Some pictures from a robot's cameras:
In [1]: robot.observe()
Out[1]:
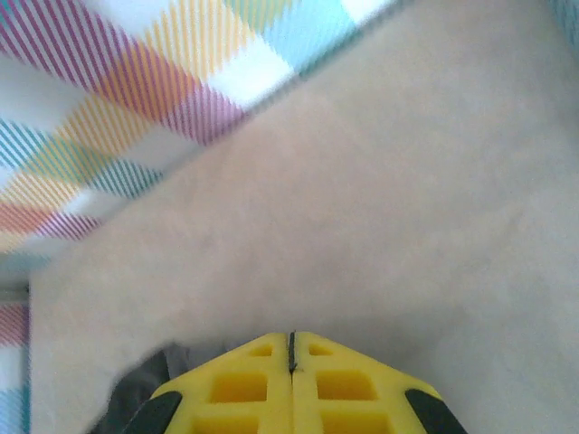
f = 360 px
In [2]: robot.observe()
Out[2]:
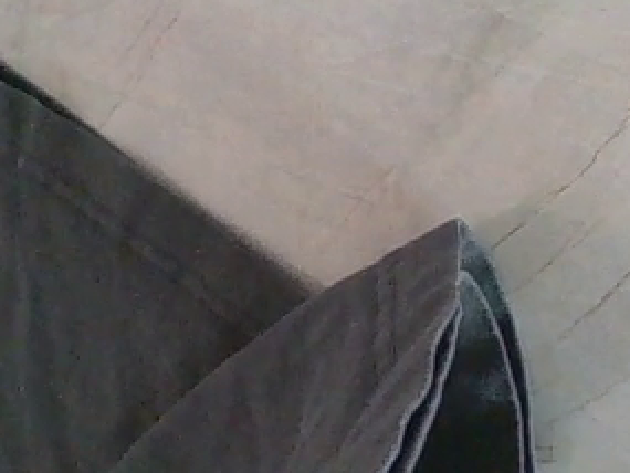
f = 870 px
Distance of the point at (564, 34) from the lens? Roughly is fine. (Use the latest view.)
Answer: The point at (564, 34) lies at roughly 20 centimeters from the camera.
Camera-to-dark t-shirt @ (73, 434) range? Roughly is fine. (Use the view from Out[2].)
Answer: The depth of the dark t-shirt @ (73, 434) is 28 centimeters.
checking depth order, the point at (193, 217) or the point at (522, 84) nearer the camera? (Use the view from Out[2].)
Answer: Of the point at (193, 217) and the point at (522, 84), the camera is closer to the point at (522, 84).
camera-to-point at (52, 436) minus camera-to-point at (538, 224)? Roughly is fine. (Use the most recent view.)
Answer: Seen from the camera, the point at (52, 436) lies further off than the point at (538, 224) by about 8 centimeters.
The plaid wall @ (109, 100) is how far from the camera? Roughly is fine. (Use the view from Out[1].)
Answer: Along the camera's viewing axis, the plaid wall @ (109, 100) is 41 centimeters out.
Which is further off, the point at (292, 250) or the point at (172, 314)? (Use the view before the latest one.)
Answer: Ranking the point at (292, 250) and the point at (172, 314) by depth, the farther comes out as the point at (172, 314).
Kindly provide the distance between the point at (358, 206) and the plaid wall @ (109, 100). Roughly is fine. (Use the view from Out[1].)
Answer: Between the point at (358, 206) and the plaid wall @ (109, 100), the distance is 31 centimeters.
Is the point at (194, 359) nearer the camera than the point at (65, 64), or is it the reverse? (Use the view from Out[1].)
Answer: Of the point at (194, 359) and the point at (65, 64), the one in front from the camera's view is the point at (65, 64).
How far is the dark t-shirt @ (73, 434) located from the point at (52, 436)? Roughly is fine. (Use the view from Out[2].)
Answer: Straight-line distance, the dark t-shirt @ (73, 434) to the point at (52, 436): 1 centimeter.
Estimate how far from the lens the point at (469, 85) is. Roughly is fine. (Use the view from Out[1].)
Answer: Measured from the camera, the point at (469, 85) is 33 centimeters away.
